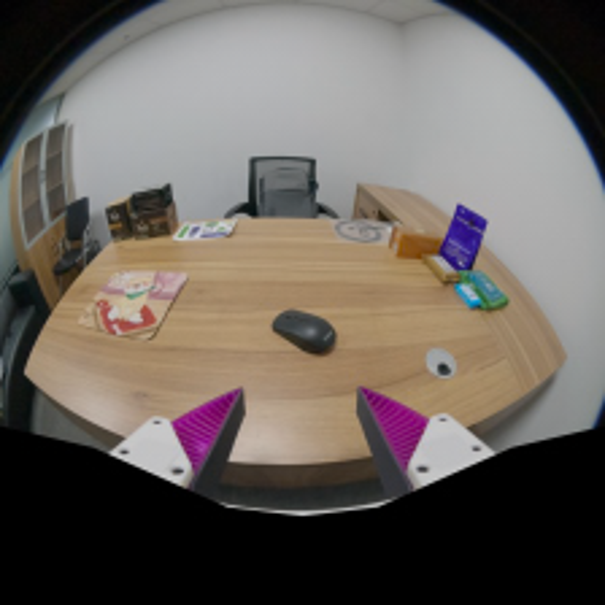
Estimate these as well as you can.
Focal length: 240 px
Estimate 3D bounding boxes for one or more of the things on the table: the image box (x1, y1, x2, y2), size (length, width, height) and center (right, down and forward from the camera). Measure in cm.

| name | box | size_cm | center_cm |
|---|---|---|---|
| black computer mouse | [273, 311, 335, 354] | [10.0, 5.2, 3.1] | [0.3, 5.0, 38.1] |

